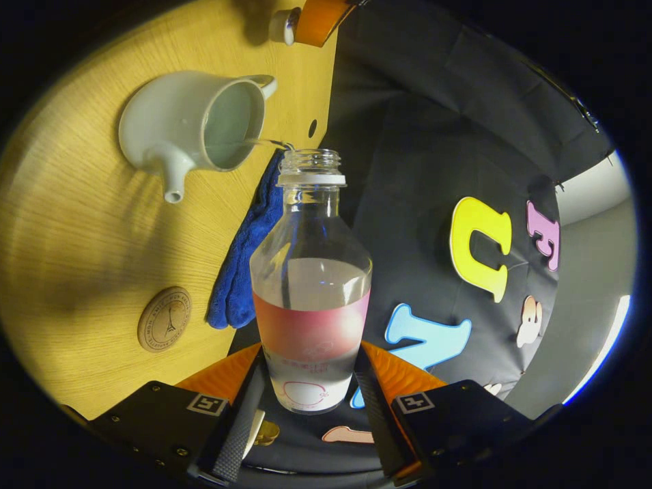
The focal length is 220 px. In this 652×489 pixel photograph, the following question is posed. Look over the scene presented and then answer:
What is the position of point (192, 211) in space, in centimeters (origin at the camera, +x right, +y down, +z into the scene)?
(-14.2, -4.1, 19.6)

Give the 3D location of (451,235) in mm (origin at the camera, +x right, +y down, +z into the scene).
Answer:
(369, -33, 556)

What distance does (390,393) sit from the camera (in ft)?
0.246

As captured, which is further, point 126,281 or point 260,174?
point 260,174

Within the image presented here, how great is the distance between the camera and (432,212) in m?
0.577

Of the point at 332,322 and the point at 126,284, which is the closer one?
the point at 332,322

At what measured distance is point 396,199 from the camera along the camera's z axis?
1.920 feet

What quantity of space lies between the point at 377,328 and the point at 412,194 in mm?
433

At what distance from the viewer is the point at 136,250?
13.0cm

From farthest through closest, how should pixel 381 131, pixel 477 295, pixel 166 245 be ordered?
pixel 381 131
pixel 477 295
pixel 166 245

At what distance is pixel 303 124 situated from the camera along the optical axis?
1.348ft

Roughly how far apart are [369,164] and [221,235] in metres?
0.485

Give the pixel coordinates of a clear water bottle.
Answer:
(311, 271)

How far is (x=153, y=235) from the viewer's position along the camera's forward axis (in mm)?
149

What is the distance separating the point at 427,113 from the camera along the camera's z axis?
62.9 centimetres

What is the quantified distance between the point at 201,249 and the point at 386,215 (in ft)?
1.552

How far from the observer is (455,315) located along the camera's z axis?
49.9cm

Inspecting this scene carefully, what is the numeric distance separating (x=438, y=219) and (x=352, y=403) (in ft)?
2.069
